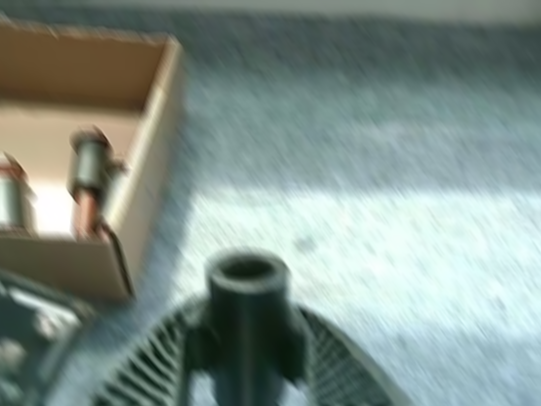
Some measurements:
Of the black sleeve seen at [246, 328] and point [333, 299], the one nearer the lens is the black sleeve seen at [246, 328].
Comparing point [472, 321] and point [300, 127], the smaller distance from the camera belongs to point [472, 321].
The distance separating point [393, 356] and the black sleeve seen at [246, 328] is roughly 145 mm.
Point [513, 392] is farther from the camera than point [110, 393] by 131 mm.
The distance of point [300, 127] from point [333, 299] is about 135 mm.
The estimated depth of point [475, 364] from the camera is 224 mm.
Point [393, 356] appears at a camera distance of 225 mm.
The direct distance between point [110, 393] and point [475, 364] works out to 190 mm.
